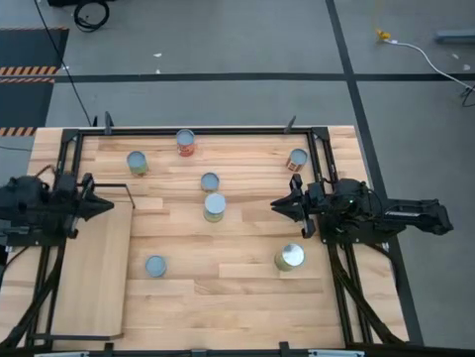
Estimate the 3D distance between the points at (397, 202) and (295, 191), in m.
0.278
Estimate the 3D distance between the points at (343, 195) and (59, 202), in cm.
69.9
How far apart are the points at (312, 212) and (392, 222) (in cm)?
26.8
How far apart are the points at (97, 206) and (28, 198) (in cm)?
15.4
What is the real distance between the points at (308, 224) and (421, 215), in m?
0.329
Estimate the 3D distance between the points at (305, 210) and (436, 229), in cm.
38.3
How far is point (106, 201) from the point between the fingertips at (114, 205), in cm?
2.2
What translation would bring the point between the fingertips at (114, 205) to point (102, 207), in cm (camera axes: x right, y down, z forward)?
-2.6, 0.4, -1.3
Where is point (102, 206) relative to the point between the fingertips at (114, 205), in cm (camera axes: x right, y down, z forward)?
-2.6, 0.1, -1.5
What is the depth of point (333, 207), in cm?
85.3
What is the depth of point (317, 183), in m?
0.818
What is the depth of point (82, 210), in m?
0.757
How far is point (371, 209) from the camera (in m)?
0.845
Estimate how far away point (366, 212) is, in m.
0.848
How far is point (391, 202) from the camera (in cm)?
86.0
